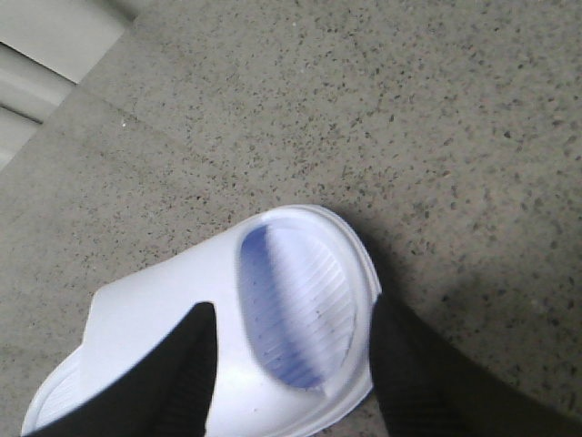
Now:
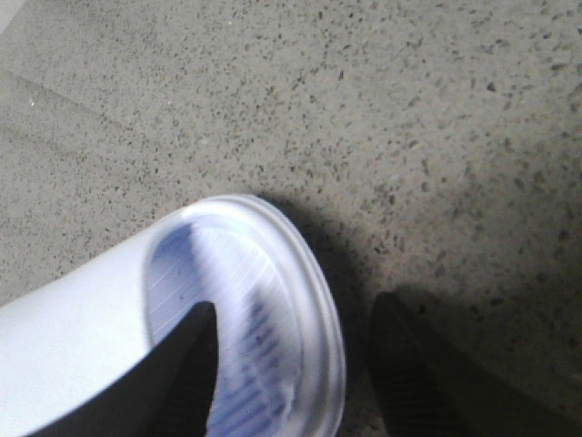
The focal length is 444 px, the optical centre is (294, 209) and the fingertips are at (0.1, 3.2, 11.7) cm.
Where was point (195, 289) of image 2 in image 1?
[267, 277]
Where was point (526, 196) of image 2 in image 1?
[528, 215]
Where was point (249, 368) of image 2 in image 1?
[310, 334]
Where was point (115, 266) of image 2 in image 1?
[214, 252]
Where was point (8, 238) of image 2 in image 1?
[97, 235]
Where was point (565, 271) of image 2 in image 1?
[553, 271]
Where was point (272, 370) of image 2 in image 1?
[328, 336]
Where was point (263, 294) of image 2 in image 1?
[324, 278]
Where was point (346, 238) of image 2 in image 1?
[389, 242]
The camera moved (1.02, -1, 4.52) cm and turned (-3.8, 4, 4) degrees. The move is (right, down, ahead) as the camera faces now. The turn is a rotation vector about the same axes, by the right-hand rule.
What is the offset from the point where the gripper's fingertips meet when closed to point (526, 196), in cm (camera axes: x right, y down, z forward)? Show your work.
Match in image 1: (528, 215)
Lens distortion: small
With the camera's turn undone = (528, 215) rotated by (3.8, -4, -4) degrees = (489, 171)
Disparity in x = 489 - 526 = -37 px
Pixels from centre = 489 - 294 = 195 px
Depth = (focal length · move right - pixels from centre · move ahead) / disparity = (444 · 1.02 - 195 · 4.52) / (-37) = (452.88 - 881.4) / (-37) = -428.52 / (-37) = 11.6 cm
Right of the camera = (x - centre x) · depth / focal length = (526 - 294) · 11.6 / 444 = 6.1 cm
Down from the camera = (y - centre y) · depth / focal length = (196 - 209) · 11.6 / 444 = -0.3 cm
Offset = (right, down, depth) - fingertips = (6.1, -0.3, 11.6) - (0.1, 3.2, 11.7) = (6.0, -3.5, -0.1) cm
Is that point where the fingertips would close? no
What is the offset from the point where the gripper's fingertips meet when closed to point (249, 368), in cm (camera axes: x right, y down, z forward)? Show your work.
Match in image 1: (310, 334)
Lens distortion: small
With the camera's turn undone = (310, 334) rotated by (3.8, -4, -4) degrees = (287, 302)
Disparity in y = 302 - 368 = -66 px
Pixels from centre = 302 - 209 = 93 px
Depth = (focal length · move down - pixels from centre · move ahead) / disparity = (444 · (-1) - 93 · 4.52) / (-66) = (-444 - 420.36) / (-66) = -864.36 / (-66) = 13.1 cm
Right of the camera = (x - centre x) · depth / focal length = (249 - 294) · 13.1 / 444 = -1.3 cm
Down from the camera = (y - centre y) · depth / focal length = (368 - 209) · 13.1 / 444 = 4.7 cm
Offset = (right, down, depth) - fingertips = (-1.3, 4.7, 13.1) - (0.1, 3.2, 11.7) = (-1.4, 1.5, 1.4) cm
Is that point where the fingertips would close? no
